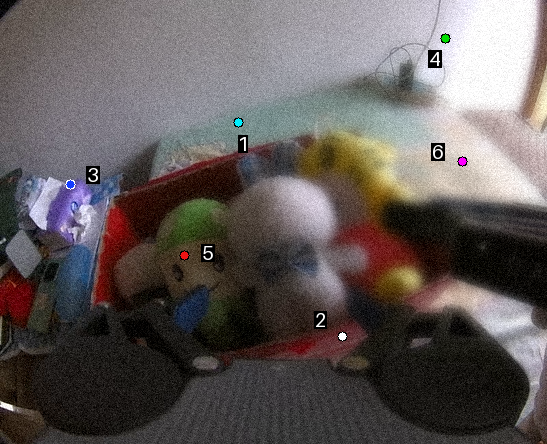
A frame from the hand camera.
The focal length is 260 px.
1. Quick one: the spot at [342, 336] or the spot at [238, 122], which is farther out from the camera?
The spot at [238, 122]
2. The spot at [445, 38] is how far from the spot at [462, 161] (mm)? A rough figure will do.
513 millimetres
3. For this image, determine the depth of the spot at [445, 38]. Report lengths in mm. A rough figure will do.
508 millimetres
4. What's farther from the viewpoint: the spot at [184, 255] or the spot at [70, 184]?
The spot at [70, 184]
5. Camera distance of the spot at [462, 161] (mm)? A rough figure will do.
396 millimetres
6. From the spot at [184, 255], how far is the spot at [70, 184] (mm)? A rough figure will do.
504 millimetres
